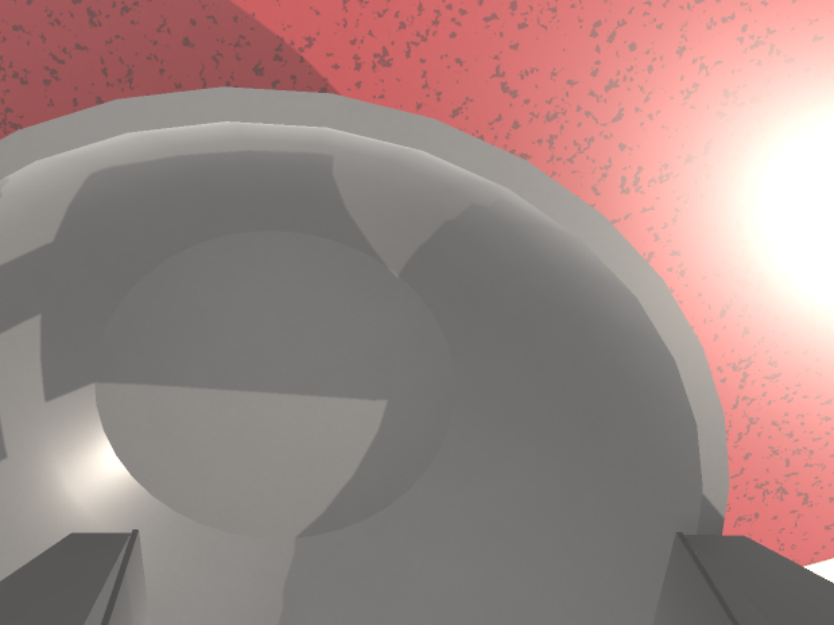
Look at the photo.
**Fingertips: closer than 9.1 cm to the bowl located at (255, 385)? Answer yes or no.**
yes

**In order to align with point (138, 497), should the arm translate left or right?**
For point (138, 497), it's left.

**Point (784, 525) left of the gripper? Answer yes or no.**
no

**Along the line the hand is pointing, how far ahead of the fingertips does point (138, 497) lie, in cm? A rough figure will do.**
About 3 cm, forward only.

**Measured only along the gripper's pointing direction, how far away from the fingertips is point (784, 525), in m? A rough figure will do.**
That'd be 0.04 m.

